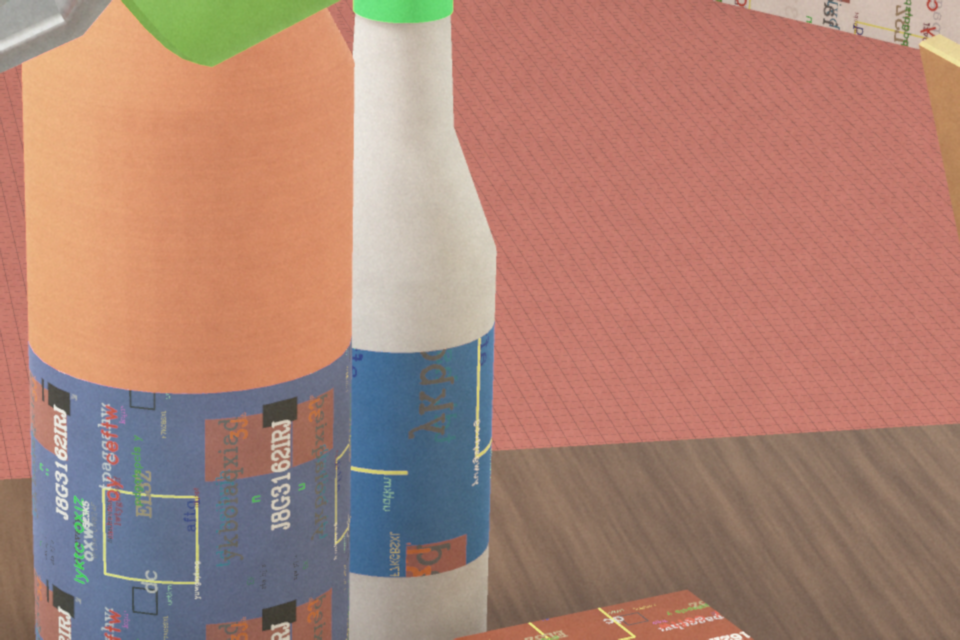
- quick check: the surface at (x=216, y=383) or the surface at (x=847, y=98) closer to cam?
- The surface at (x=216, y=383).
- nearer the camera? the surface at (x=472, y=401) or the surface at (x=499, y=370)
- The surface at (x=472, y=401).
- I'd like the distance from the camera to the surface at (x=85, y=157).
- 0.870 m.
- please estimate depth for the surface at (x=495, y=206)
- 3.524 m.
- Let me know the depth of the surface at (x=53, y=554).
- 0.921 m.
